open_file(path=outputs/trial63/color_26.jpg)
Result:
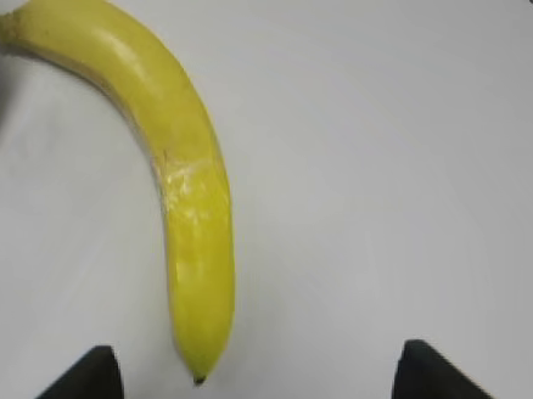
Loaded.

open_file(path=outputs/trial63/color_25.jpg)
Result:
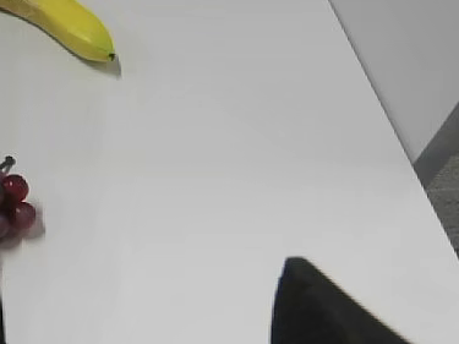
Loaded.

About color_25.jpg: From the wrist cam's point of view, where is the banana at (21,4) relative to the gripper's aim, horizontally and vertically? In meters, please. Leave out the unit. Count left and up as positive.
+0.095, +0.002
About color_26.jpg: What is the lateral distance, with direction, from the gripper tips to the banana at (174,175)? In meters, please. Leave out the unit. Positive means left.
+0.037
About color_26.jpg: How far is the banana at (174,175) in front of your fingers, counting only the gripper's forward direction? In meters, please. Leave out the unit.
0.168
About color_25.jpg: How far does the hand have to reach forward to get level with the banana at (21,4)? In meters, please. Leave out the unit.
0.433
